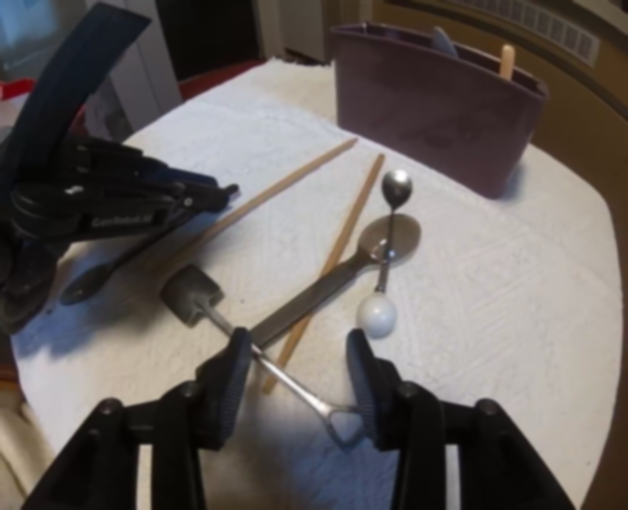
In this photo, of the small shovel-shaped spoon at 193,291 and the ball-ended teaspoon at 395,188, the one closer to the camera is the small shovel-shaped spoon.
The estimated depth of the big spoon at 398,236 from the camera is 18.1 centimetres.
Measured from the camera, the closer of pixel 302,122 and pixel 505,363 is pixel 505,363.
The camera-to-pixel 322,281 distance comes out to 16.1 centimetres.
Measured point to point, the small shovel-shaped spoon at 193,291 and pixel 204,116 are 25.4 centimetres apart.
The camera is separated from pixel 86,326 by 14.8 centimetres.
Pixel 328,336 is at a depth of 14.9 centimetres.
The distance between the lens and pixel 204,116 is 30.6 centimetres.
